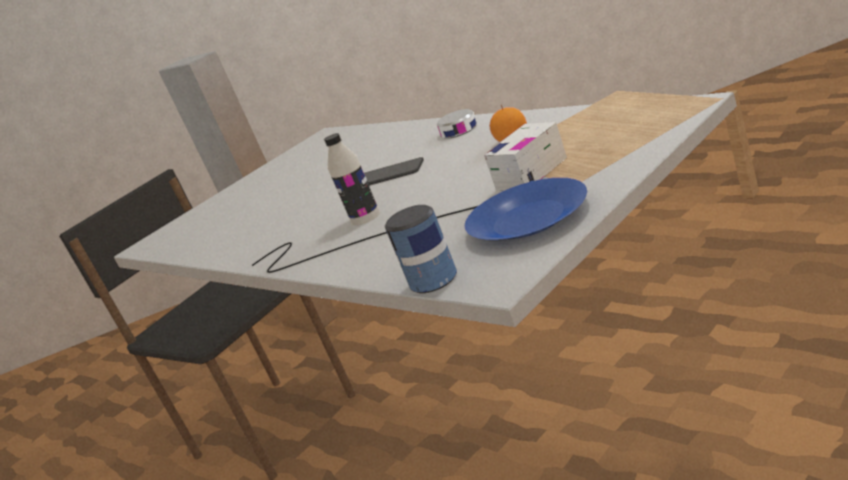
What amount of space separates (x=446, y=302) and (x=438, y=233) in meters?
0.098

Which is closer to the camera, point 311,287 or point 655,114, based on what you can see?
point 311,287

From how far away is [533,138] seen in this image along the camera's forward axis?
141.4 centimetres

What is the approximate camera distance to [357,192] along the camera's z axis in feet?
4.982

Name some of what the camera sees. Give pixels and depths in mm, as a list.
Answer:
- can (421, 248): 1166 mm

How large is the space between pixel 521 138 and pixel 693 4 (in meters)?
2.816

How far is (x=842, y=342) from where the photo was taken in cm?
212.6

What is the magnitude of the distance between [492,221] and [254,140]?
6.024 feet

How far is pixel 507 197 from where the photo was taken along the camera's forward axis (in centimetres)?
137.0

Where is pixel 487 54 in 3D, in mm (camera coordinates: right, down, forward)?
(289, -845, 3816)

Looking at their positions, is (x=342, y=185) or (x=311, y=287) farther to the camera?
(x=342, y=185)

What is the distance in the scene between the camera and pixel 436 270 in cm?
118.2

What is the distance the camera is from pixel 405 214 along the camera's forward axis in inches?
46.94

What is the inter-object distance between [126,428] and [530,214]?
7.531 feet

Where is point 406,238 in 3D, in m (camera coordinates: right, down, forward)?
(-0.024, -0.002, 1.160)

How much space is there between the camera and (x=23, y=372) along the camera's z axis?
3.947 meters

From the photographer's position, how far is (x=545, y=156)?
143.5 cm

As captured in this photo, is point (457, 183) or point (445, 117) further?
point (445, 117)
